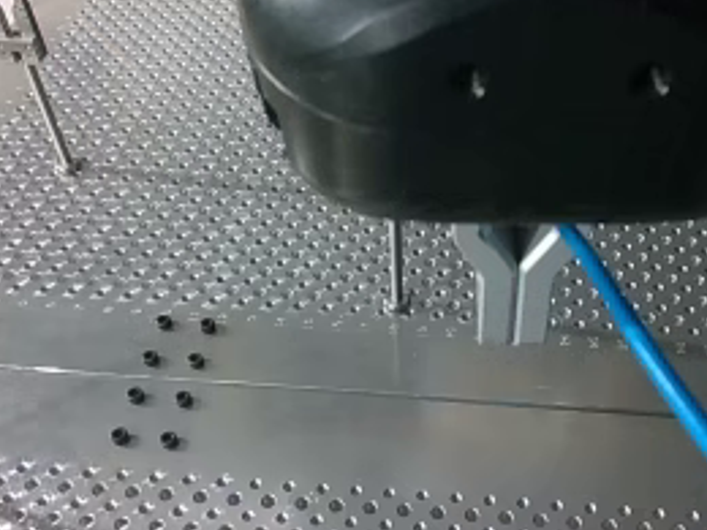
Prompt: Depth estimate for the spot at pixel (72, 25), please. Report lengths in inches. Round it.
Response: around 34 in

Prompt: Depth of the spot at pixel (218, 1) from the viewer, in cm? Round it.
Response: around 88 cm

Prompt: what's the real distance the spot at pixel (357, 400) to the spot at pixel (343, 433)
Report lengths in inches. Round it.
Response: around 1 in

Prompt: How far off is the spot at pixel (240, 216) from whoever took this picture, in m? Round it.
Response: around 0.66 m

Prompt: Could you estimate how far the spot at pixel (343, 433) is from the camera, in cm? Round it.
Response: around 52 cm

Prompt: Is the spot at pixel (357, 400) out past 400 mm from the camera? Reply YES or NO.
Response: YES

